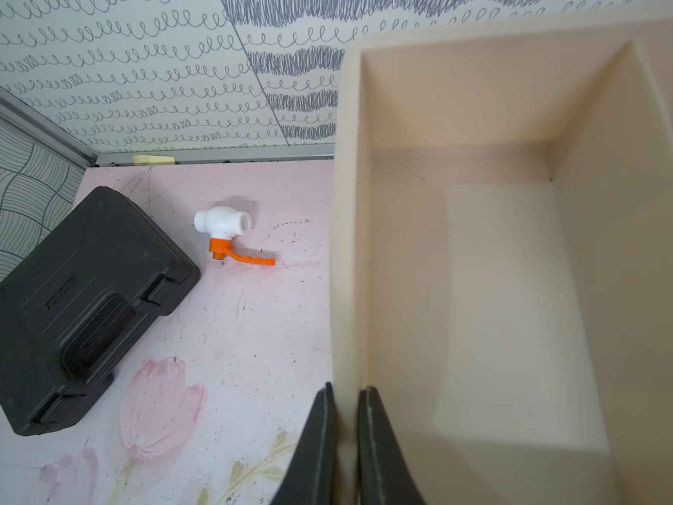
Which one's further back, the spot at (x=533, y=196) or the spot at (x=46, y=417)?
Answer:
The spot at (x=46, y=417)
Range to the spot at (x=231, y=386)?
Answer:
~35 cm
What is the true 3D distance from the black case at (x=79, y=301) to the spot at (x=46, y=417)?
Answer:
~12 cm
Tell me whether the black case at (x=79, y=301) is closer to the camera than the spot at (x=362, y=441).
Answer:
No
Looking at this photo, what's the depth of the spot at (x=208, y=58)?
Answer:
~34 cm
